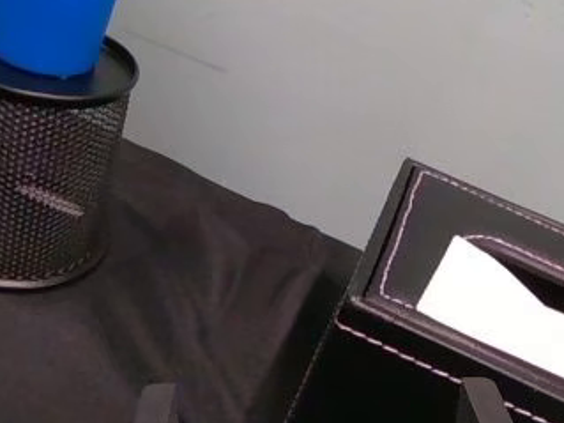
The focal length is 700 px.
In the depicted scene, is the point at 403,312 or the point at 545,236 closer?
the point at 403,312

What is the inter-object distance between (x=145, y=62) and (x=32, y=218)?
50.3 cm

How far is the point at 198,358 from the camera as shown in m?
0.305

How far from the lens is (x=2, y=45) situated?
0.890ft

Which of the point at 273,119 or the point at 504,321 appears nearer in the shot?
the point at 504,321

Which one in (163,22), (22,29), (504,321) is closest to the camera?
(504,321)

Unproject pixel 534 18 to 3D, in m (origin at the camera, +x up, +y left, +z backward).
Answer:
(0.175, -0.229, -0.626)

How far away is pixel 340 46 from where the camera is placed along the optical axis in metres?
0.688

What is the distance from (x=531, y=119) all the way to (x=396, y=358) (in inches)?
20.19

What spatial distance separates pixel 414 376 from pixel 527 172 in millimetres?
523

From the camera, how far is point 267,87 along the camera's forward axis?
2.398ft

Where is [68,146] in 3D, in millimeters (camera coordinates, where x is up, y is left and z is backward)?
(26, 85, -273)

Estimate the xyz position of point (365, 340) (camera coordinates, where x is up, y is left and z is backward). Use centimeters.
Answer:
(-4.0, -2.6, -21.8)

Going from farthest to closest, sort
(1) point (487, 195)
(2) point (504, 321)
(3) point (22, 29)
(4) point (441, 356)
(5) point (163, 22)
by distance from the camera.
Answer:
(5) point (163, 22) → (1) point (487, 195) → (3) point (22, 29) → (2) point (504, 321) → (4) point (441, 356)

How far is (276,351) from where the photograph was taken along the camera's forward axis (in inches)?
12.83

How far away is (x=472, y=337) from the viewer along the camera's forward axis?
218 millimetres

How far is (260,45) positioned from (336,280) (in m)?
0.389

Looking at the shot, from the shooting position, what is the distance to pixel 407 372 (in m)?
0.218

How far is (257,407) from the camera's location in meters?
0.296

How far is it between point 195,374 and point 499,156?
0.486 meters

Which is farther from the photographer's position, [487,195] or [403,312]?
[487,195]

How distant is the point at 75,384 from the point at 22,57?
131mm

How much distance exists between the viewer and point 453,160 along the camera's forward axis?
2.322 ft
